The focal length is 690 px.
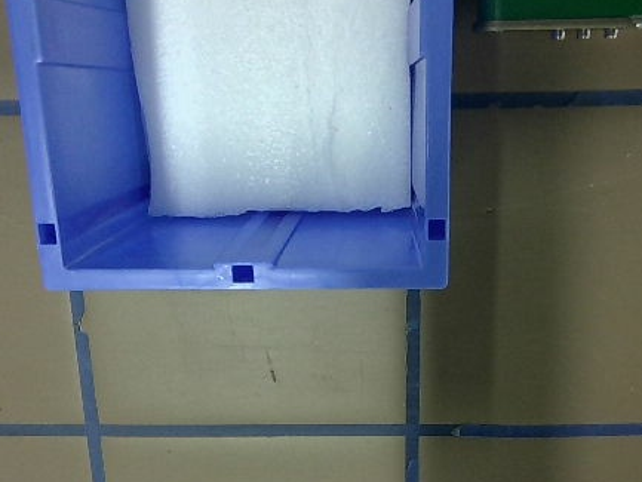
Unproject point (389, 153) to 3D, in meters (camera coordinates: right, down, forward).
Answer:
(0.043, -0.055, 0.436)

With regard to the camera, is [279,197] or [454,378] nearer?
[279,197]

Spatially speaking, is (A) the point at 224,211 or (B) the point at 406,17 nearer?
(B) the point at 406,17

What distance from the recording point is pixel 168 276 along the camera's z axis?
350mm

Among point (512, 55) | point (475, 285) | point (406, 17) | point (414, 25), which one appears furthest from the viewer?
point (475, 285)

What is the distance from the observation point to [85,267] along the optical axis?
14.08 inches

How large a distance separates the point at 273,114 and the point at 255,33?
49mm

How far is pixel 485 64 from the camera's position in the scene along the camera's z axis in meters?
0.446

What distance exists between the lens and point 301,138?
43.9 centimetres

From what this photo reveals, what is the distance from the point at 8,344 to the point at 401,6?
375mm

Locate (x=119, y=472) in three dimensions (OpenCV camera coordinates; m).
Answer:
(-0.159, 0.183, 0.551)

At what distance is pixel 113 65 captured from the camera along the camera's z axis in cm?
41.8

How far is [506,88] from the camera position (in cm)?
44.9

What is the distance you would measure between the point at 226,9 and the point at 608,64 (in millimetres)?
244

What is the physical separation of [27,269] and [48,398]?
4.08 inches

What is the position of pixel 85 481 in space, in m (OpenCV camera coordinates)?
(-0.188, 0.192, 0.558)

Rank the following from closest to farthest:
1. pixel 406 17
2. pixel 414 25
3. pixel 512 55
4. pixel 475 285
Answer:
pixel 414 25
pixel 406 17
pixel 512 55
pixel 475 285

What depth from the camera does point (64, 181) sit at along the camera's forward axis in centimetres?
36.0

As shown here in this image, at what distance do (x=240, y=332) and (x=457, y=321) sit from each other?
159 millimetres

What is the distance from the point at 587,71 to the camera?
44.2 cm

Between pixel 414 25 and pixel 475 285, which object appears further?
pixel 475 285

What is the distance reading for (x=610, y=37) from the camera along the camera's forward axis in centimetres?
43.4

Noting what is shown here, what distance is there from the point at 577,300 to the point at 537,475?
145 millimetres
